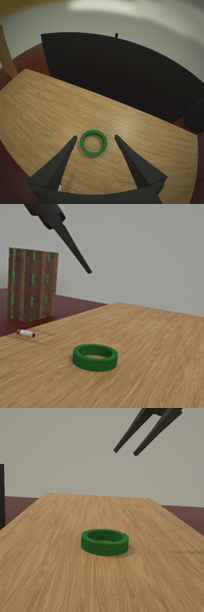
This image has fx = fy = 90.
Q: Relative to the camera, is point [195, 92] nearer than point [186, 115]? (Y/N)
A: Y
Q: What depth does the camera see point [40, 68] at? Use centimeters. Round it. Number only.
A: 181
Q: Less than 20 cm between the lens and point [114, 175]? (Y/N)
A: N
